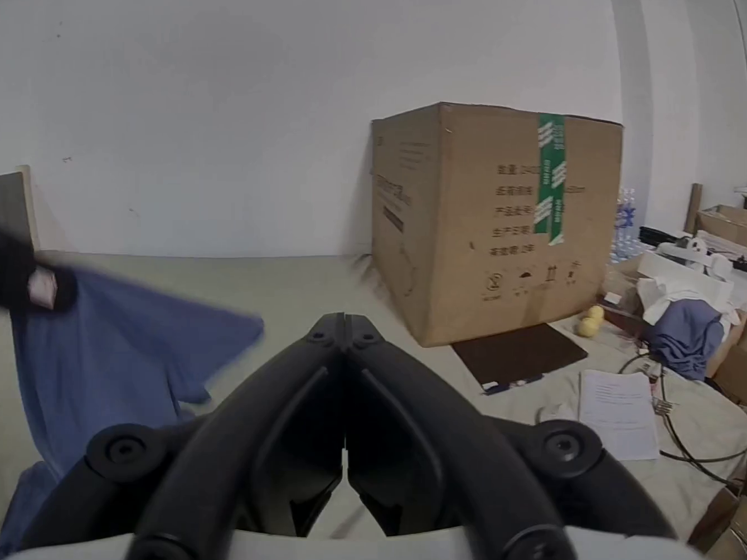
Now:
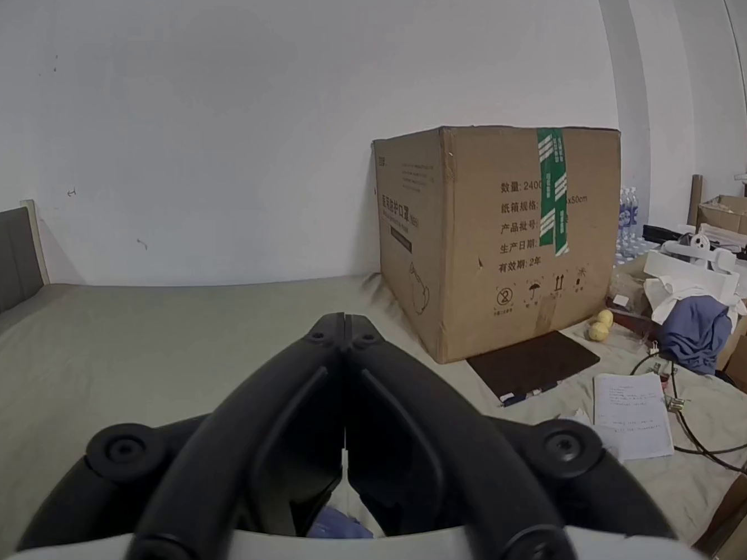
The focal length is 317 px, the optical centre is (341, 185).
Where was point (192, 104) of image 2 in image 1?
[191, 74]
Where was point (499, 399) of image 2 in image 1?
[482, 387]
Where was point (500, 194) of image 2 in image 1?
[497, 176]
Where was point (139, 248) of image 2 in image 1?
[130, 216]
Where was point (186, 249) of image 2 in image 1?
[177, 220]
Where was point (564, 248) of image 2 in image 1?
[558, 238]
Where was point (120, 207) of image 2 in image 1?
[114, 174]
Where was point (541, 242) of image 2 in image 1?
[535, 230]
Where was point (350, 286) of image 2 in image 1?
[340, 265]
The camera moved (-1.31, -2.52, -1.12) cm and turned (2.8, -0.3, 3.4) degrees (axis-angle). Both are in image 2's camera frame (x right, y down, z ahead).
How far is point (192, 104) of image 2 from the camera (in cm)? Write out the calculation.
Same point in image 1: (191, 74)
Lens distortion: too large to triangulate
Depth by eye ≈ 106.2 cm
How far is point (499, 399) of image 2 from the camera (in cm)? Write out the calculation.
Same point in image 1: (482, 387)
Lens distortion: too large to triangulate
Depth by eye ≈ 44.6 cm
